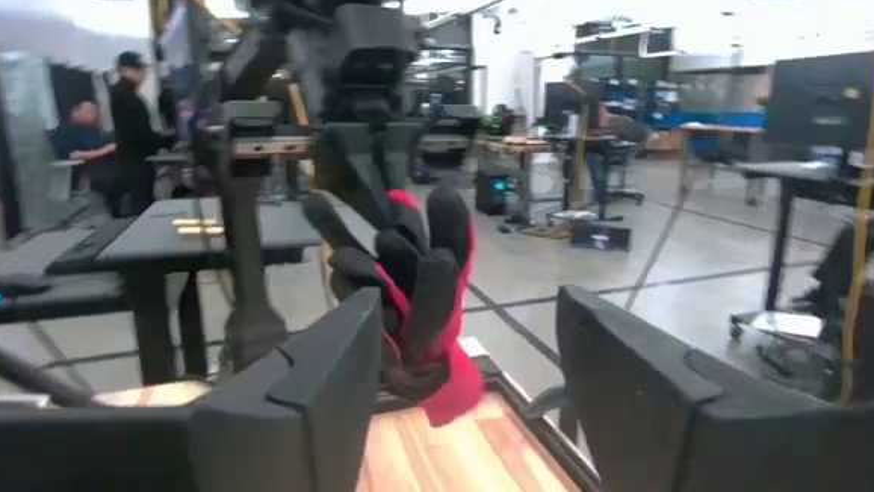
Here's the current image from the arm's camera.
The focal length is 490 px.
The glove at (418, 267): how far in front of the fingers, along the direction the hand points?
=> 0.16 m
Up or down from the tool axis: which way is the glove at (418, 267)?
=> down
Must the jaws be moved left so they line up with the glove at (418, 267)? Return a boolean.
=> true
